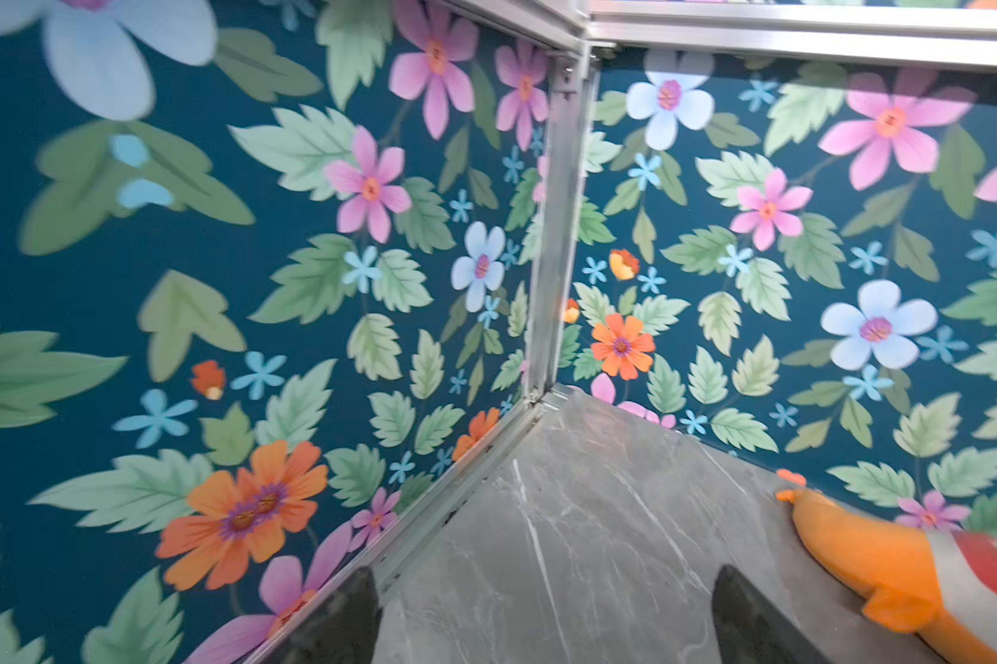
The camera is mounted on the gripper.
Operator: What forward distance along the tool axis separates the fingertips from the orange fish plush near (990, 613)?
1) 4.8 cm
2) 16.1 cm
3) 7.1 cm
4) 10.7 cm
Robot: 4
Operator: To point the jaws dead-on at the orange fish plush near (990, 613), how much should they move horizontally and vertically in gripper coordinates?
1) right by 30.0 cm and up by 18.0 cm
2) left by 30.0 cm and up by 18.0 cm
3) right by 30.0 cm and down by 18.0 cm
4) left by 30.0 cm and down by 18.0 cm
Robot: 3
